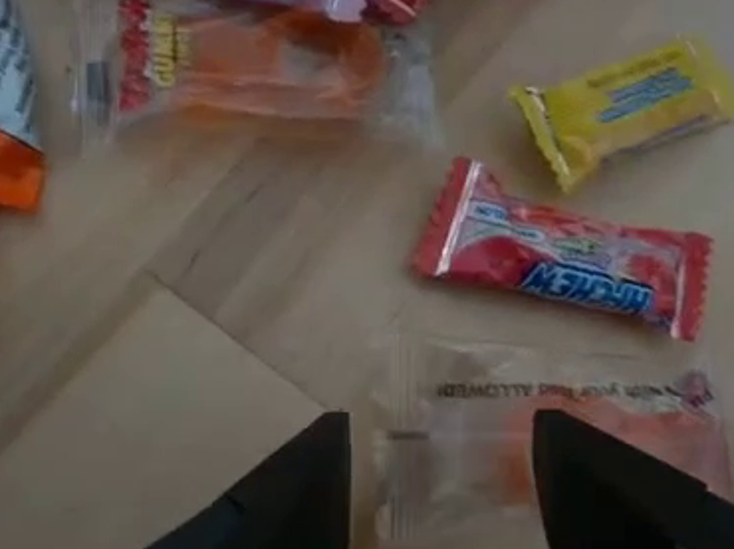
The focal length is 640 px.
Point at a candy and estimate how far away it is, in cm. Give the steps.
Position in the image: (510, 244)
Endpoints: (432, 213), (704, 280)
Apparent span = √((704 − 432)² + (280 − 213)²) = 280 px
True span ≈ 6.0 cm
Distance = focal length × true span ÷ apparent span = 640 × 6.0 ÷ 280 = 13.7 cm
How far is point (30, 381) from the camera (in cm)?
11.1
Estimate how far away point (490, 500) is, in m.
0.124
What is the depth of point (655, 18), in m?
0.159
